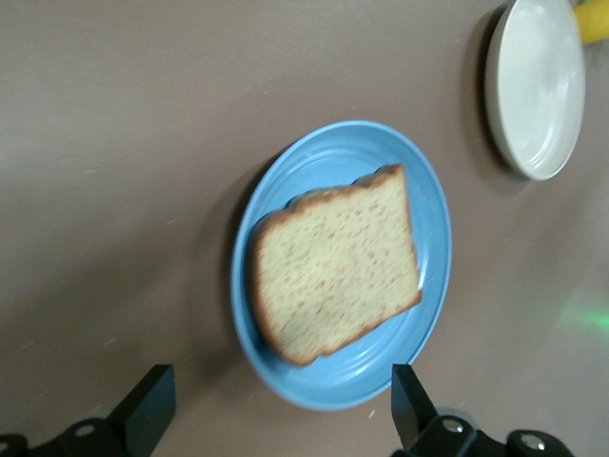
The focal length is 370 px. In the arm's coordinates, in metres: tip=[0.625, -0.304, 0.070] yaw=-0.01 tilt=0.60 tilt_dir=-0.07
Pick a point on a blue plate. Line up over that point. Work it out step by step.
Blue plate: pixel (333, 151)
Spot straight below the gripper: (236, 333)
Gap right in the image ≈ 0.083 m
Gap up in the image ≈ 0.106 m
Image right, in the arm's axes = (cos(yaw), sin(yaw)) = (cos(-0.01), sin(-0.01)) = (1.000, -0.010)
Image up, in the arm's axes = (-sin(yaw), cos(yaw)) = (0.010, 1.000)
Move = gap right × image right + gap up × image up = 0.083 × (1.000, -0.010) + 0.106 × (0.010, 1.000) = (0.084, 0.105) m
New position = tip + move = (0.625, -0.304) + (0.084, 0.105) = (0.709, -0.199) m
Length of the move = √(0.084² + 0.105²) = 0.134 m
Lined up to begin with (within 0.02 m)? 0.134 ≥ 0.02, so no
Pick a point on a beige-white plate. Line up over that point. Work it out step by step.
Beige-white plate: pixel (537, 86)
Spot straight below the gripper: (236, 333)
Gap right in the image ≈ 0.388 m
Gap up in the image ≈ 0.193 m
Image right, in the arm's axes = (cos(yaw), sin(yaw)) = (cos(-0.01), sin(-0.01)) = (1.000, -0.010)
Image up, in the arm's axes = (-sin(yaw), cos(yaw)) = (0.010, 1.000)
Move = gap right × image right + gap up × image up = 0.388 × (1.000, -0.010) + 0.193 × (0.010, 1.000) = (0.390, 0.189) m
New position = tip + move = (0.625, -0.304) + (0.390, 0.189) = (1.015, -0.115) m
Length of the move = √(0.390² + 0.189²) = 0.433 m
Lined up to begin with (within 0.02 m)? 0.433 ≥ 0.02, so no
